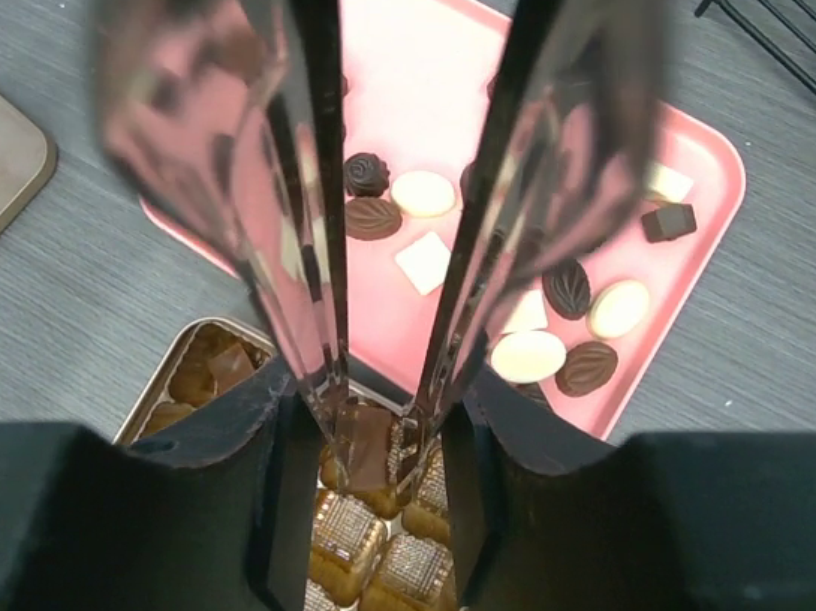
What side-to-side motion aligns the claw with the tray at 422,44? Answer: 2.0 cm right
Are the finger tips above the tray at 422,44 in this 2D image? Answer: no
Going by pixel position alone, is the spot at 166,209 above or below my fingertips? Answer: above
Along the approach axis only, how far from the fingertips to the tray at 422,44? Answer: 26.2 cm
